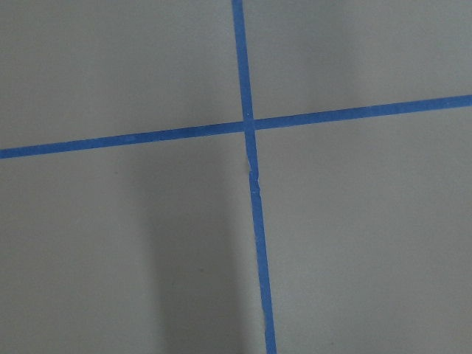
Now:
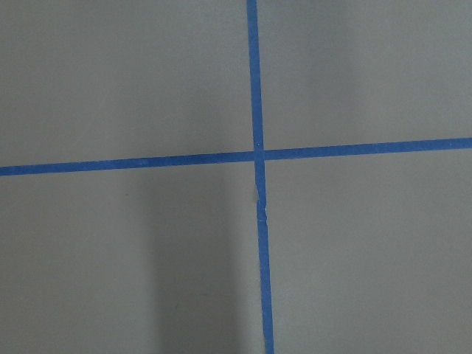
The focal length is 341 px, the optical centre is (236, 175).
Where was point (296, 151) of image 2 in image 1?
[287, 119]
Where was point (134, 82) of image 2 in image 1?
[116, 56]
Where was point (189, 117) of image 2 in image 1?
[175, 89]
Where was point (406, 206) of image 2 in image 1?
[403, 170]
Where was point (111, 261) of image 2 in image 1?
[105, 241]
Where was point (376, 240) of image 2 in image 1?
[373, 206]
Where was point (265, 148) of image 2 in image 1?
[254, 117]
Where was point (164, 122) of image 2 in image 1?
[150, 95]
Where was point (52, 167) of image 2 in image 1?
[39, 148]
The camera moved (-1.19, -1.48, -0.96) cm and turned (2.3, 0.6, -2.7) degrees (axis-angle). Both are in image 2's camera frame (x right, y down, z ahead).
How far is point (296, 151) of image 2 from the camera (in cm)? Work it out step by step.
Match in image 1: (287, 119)
Lens distortion: small
Without the rotation = (287, 119) rotated by (-2.3, -0.6, 2.7) degrees = (285, 135)
Shift in y = 135 - 151 = -16 px
Pixels from centre = 135 - 175 = -40 px
Depth = (focal length * move down - pixels from centre * move ahead) / shift = (341 * (-1.48) - (-40) * (-0.96)) / (-16) = (-504.68 - 38.4) / (-16) = -543.08 / (-16) = 33.9 cm
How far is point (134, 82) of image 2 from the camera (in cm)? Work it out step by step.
Match in image 1: (116, 56)
Lens distortion: small
Without the rotation = (116, 56) rotated by (-2.3, -0.6, 2.7) degrees = (119, 65)
Shift in y = 65 - 82 = -17 px
Pixels from centre = 65 - 175 = -110 px
Depth = (focal length * move down - pixels from centre * move ahead) / shift = (341 * (-1.48) - (-110) * (-0.96)) / (-17) = (-504.68 - 105.6) / (-17) = -610.28 / (-17) = 35.9 cm
